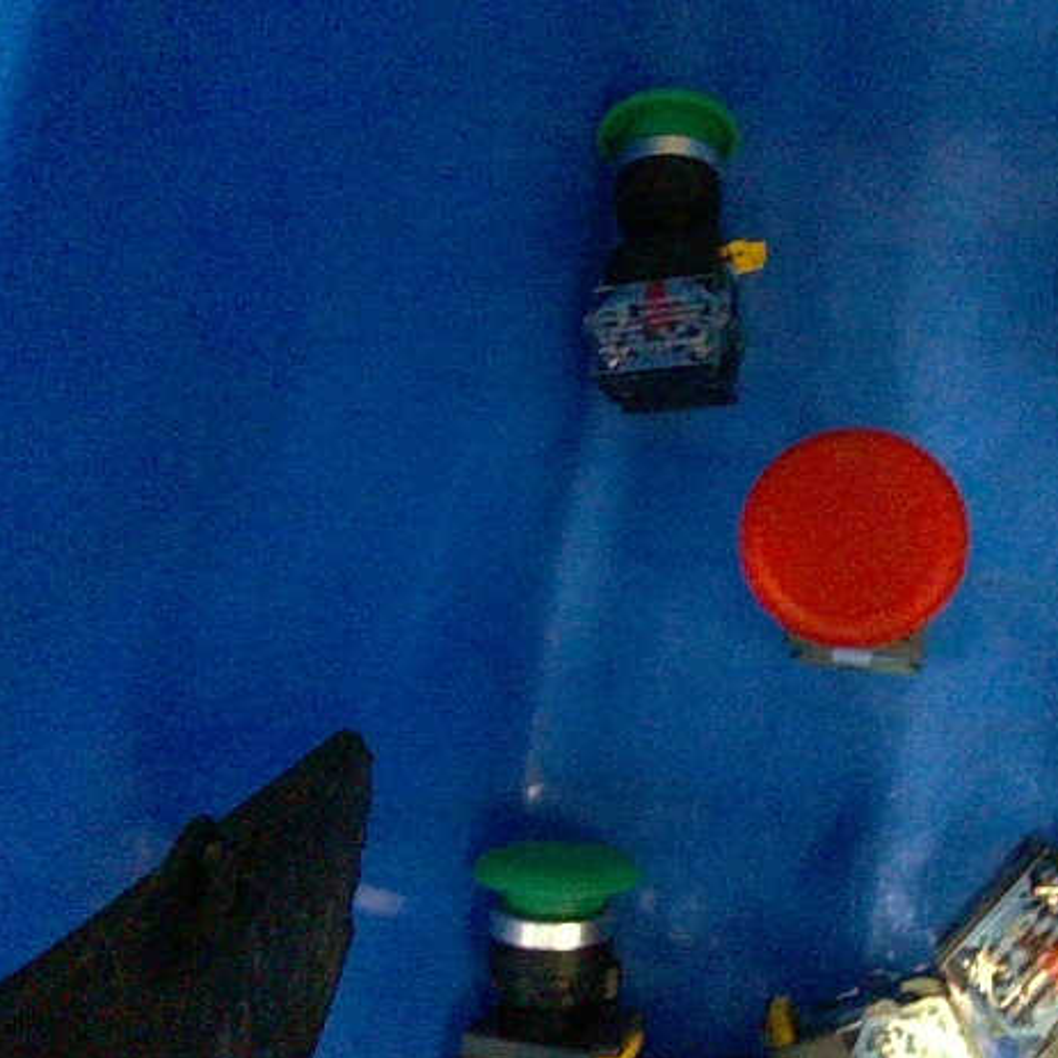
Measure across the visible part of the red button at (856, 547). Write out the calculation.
Physical span ≈ 3.8 cm
Edge pixels: (738, 535), (967, 559)
Apparent span = √((967 − 738)² + (559 − 535)²) = 230 px
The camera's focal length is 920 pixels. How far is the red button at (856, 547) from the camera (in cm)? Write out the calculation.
Depth = focal length × physical span / apparent span = 920 × 3.8 / 230 = 15.2 cm
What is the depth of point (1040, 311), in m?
0.227
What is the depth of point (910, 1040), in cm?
18.2
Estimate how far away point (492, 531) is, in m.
0.236
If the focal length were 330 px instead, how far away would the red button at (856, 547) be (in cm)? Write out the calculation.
Depth = focal length × physical span / apparent span = 330 × 3.8 / 230 = 5.5 cm
